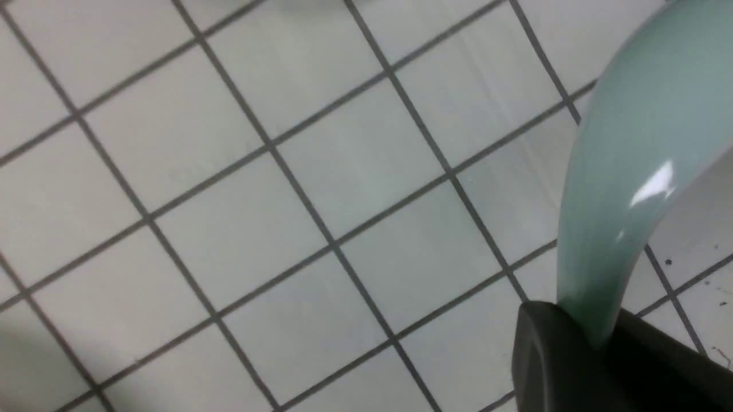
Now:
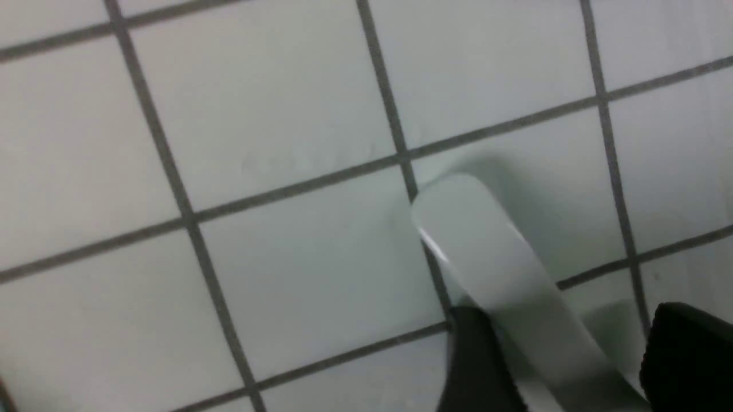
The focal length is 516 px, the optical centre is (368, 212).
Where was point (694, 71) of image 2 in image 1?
[449, 30]
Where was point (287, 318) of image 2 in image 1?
[226, 260]
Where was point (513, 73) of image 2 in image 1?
[324, 68]
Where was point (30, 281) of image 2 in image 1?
[68, 272]
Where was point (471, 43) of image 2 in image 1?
[290, 58]
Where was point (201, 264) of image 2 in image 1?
[163, 238]
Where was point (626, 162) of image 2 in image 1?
[421, 103]
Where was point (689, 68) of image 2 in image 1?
[445, 29]
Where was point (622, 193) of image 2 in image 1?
[425, 124]
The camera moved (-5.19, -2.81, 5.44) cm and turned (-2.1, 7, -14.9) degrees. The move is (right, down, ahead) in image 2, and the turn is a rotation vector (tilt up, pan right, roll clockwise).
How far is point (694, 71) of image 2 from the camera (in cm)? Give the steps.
Match in image 1: (449, 30)
Lens distortion: small
Without the rotation = (449, 30) rotated by (2.1, -7, 14.9) degrees = (433, 31)
Parallax in x = 433 - 694 = -261 px
Pixels from centre = 433 - 368 = 65 px
Depth = (focal length × move right - pixels from centre × move ahead) / parallax = (516 × (-5.19) - 65 × 5.44) / (-261) = (-2678.04 - 353.6) / (-261) = -3031.64 / (-261) = 11.6 cm
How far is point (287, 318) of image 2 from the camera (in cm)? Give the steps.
Match in image 1: (226, 260)
Lens distortion: small
Without the rotation = (226, 260) rotated by (2.1, -7, 14.9) degrees = (151, 195)
Parallax in x = 151 - 287 = -136 px
Pixels from centre = 151 - 368 = -217 px
Depth = (focal length × move right - pixels from centre × move ahead) / parallax = (516 × (-5.19) - (-217) × 5.44) / (-136) = (-2678.04 - (-1180.48)) / (-136) = -1497.56 / (-136) = 11.0 cm
